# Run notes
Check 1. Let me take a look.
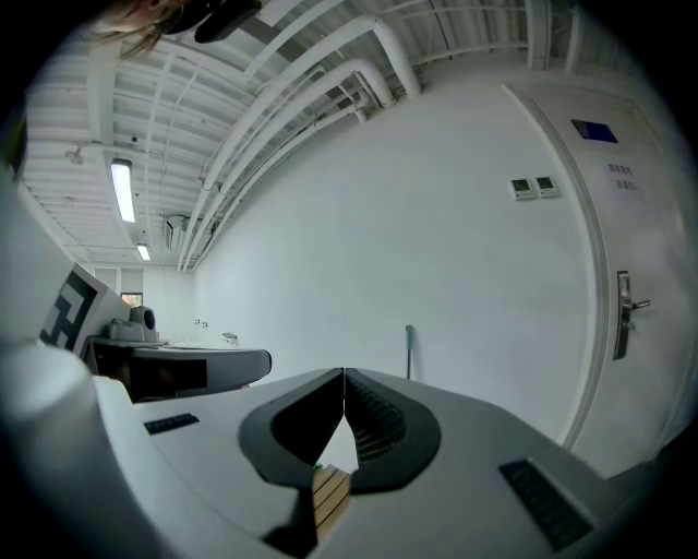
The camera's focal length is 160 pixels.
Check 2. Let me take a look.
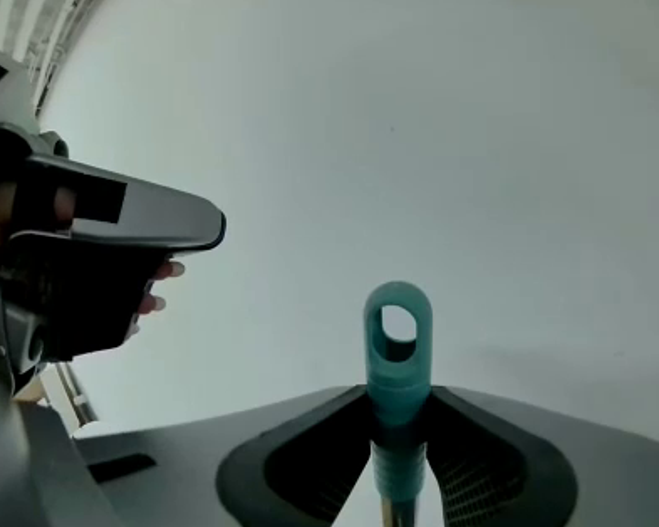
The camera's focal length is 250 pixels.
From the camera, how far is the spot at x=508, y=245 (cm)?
about 18.6 cm

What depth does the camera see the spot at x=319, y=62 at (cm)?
about 24.7 cm

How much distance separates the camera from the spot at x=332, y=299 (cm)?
about 28.3 cm

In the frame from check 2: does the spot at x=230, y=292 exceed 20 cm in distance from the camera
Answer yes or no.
yes

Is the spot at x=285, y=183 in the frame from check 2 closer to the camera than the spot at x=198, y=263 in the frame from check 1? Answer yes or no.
yes

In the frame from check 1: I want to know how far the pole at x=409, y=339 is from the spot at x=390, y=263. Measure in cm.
about 32.7 cm

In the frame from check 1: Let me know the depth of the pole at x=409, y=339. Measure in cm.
about 62.5 cm

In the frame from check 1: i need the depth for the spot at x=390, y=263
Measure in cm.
about 69.0 cm

